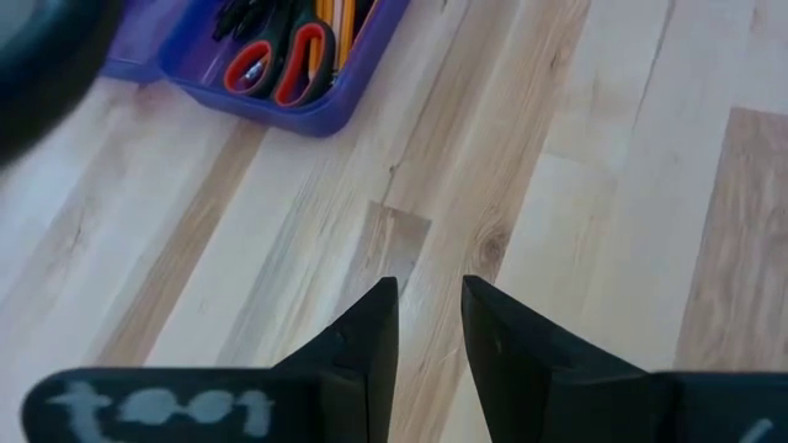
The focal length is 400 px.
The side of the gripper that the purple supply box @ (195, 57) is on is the left.
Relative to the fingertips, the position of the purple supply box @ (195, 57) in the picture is higher.
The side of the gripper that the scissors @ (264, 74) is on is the left.
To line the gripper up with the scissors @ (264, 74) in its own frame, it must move 6.0cm up.
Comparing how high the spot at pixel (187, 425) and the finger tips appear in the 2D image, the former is lower.
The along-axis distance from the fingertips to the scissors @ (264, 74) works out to 17.7cm.
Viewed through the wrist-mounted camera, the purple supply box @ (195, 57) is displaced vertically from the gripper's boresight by 7.2cm up.
